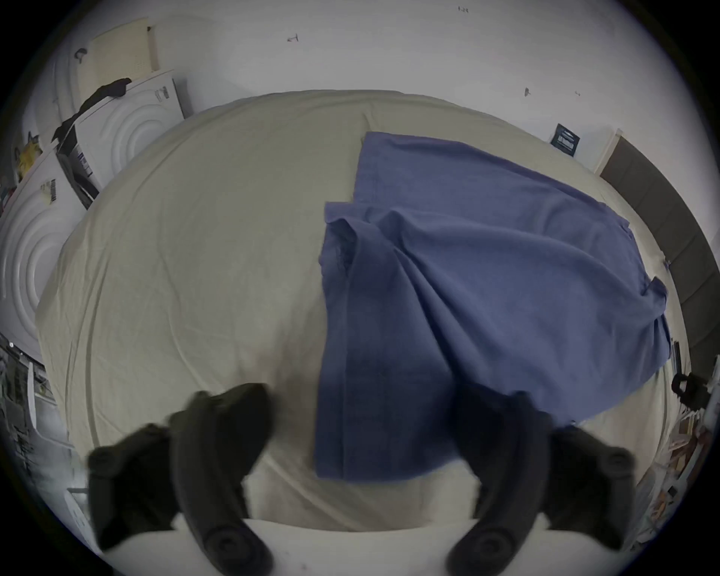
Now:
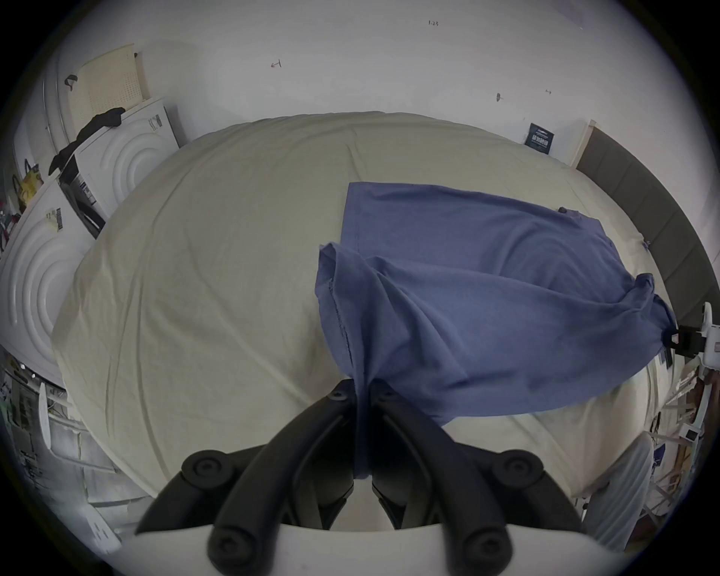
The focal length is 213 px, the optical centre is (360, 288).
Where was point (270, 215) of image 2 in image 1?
[255, 178]
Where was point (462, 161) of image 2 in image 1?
[493, 144]
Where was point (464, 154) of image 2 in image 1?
[493, 139]
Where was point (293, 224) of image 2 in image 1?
[281, 187]
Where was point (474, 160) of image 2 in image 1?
[505, 146]
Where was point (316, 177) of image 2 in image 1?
[320, 141]
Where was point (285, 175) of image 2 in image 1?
[285, 138]
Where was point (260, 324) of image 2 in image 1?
[212, 320]
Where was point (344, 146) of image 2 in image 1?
[358, 115]
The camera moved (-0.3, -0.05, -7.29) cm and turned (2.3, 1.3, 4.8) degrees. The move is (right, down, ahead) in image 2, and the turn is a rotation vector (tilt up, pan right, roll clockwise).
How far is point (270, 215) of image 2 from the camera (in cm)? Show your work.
Match in image 1: (255, 178)
Lens distortion: too large to triangulate
Depth by eye ≈ 27.3 cm
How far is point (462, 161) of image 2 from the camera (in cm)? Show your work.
Match in image 1: (493, 144)
Lens distortion: too large to triangulate
Depth by eye ≈ 38.7 cm
